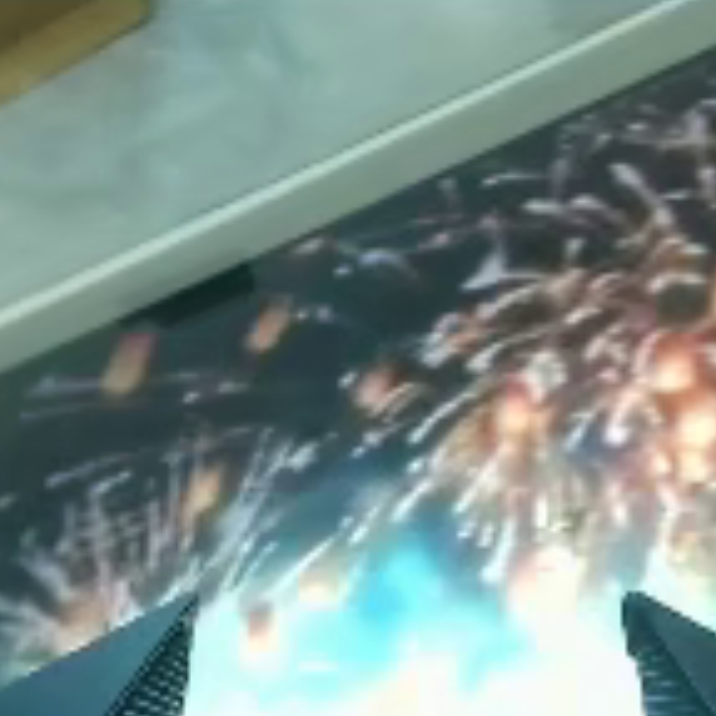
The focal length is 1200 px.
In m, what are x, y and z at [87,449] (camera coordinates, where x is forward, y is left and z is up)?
(0.943, 0.213, -0.073)

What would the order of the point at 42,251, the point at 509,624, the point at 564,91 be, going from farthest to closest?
the point at 42,251
the point at 564,91
the point at 509,624

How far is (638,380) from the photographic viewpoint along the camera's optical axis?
2.442ft

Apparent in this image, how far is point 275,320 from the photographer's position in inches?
36.83

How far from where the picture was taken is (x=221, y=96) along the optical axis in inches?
108.71

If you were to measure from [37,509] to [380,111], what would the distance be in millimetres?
1691

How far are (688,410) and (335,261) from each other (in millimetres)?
336

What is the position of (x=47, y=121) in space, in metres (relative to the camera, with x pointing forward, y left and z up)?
(3.042, 0.776, 0.589)

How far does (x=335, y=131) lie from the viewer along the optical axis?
2.50 meters

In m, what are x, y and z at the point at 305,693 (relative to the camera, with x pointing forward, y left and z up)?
(0.714, 0.032, -0.203)

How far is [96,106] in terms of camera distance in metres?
2.98

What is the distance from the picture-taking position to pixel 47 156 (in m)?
2.94

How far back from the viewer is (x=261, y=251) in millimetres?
998

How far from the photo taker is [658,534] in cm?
67.4

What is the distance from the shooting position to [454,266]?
0.88 metres

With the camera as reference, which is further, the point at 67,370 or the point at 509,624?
the point at 67,370

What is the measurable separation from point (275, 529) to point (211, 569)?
0.173 feet

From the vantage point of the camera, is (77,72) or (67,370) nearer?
(67,370)

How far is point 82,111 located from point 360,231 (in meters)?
2.20

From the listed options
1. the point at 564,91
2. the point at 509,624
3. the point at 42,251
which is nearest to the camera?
the point at 509,624

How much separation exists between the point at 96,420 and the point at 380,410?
261 millimetres

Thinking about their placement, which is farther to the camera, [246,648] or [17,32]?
[17,32]

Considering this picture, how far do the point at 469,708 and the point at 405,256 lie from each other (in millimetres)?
376
